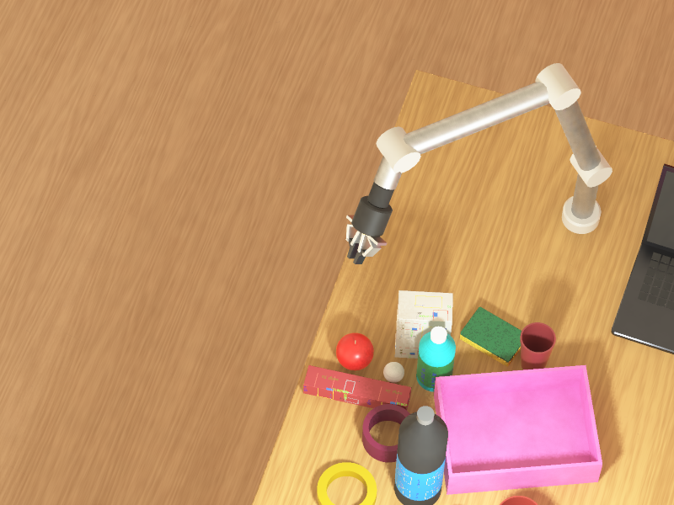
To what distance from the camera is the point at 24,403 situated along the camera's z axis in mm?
5460

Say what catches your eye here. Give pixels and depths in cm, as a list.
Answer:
- sponge (492,336): 458.8 cm
- bin (518,429): 451.2 cm

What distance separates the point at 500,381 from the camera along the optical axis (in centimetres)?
450.9

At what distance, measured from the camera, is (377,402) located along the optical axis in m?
4.508

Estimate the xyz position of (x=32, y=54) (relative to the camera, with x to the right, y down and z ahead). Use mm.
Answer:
(-756, -493, 5946)

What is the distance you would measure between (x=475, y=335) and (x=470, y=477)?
1.060 feet

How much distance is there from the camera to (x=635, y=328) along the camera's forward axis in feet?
15.140

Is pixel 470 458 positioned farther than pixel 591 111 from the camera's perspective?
No

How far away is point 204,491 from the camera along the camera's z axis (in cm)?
535.6

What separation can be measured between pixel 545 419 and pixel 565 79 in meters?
0.689

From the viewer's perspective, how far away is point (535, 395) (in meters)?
4.549

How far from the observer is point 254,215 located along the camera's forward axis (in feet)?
18.767

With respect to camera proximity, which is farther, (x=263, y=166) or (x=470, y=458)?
(x=263, y=166)

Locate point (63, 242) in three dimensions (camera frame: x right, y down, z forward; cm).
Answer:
(-64.8, -2.3, 567.5)

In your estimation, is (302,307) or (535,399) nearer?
(535,399)

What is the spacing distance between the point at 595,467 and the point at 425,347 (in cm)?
38.3

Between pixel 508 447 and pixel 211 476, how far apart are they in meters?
1.076

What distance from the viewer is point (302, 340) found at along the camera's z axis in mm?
5552
